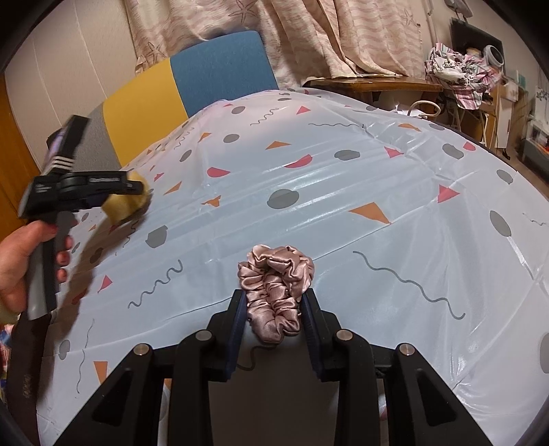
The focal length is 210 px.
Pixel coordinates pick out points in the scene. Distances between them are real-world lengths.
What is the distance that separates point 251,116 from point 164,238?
0.928 ft

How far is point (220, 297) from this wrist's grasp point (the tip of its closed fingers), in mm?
39

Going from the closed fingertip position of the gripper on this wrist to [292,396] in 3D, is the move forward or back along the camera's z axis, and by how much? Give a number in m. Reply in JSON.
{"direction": "back", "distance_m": 0.044}

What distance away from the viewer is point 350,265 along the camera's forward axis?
13.0 cm

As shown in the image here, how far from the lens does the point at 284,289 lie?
0.113m

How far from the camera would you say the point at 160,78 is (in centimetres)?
56.8

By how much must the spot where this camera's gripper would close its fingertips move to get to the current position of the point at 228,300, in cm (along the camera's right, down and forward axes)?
(-3.1, 0.4, 0.7)

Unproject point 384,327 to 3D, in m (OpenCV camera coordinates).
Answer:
(0.061, 0.048, 0.096)

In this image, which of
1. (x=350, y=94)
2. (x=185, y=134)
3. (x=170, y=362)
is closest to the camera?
(x=170, y=362)

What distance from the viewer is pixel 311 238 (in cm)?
15.4

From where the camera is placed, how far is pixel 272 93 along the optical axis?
0.463m

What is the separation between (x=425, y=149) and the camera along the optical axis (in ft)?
0.633

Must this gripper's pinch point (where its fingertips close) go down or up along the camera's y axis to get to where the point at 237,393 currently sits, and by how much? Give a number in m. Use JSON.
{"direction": "down", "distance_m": 0.047}

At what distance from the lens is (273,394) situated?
0.087 meters

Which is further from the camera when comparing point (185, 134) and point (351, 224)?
point (185, 134)

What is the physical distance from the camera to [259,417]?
0.260 ft

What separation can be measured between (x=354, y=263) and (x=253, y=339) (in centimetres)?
7.9

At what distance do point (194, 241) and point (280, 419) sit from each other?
0.522 feet

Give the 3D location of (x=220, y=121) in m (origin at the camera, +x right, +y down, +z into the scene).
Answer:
(-0.105, -0.236, 0.364)

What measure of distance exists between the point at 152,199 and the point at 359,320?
318mm

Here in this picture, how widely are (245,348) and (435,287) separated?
0.120 metres

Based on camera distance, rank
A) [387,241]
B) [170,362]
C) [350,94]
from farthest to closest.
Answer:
[350,94] → [387,241] → [170,362]

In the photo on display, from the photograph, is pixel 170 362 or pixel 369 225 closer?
pixel 170 362

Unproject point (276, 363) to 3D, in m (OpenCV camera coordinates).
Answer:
(0.002, 0.066, 0.099)

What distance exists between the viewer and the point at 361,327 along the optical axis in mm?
101

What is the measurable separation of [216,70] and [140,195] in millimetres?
695

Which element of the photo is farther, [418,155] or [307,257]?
[418,155]
